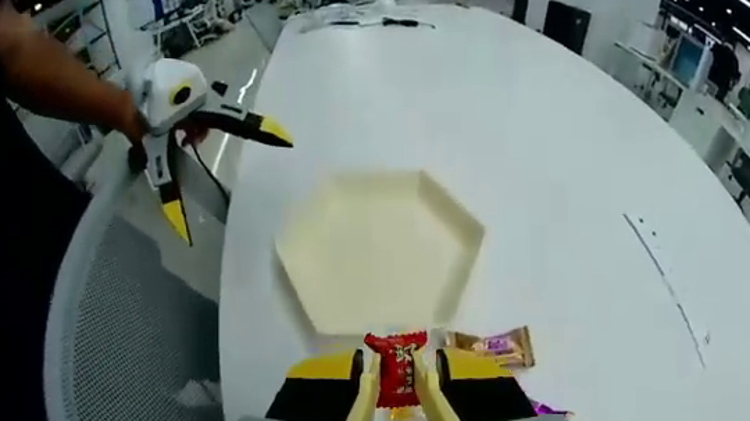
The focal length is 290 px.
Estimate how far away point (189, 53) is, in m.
3.75
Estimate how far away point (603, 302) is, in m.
0.28
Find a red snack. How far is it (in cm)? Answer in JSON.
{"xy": [397, 349], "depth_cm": 13.0}
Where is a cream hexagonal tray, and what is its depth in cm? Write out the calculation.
Pixel: (378, 252)
Edges: (280, 257), (480, 247)
Size in the image = √((480 − 280)² + (257 − 247)²) = 200 px
Real size ≈ 21.3 cm
Distance = focal length × real size ÷ size in the image = 290 × 21.3 ÷ 200 = 30.9 cm
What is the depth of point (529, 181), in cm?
40.8
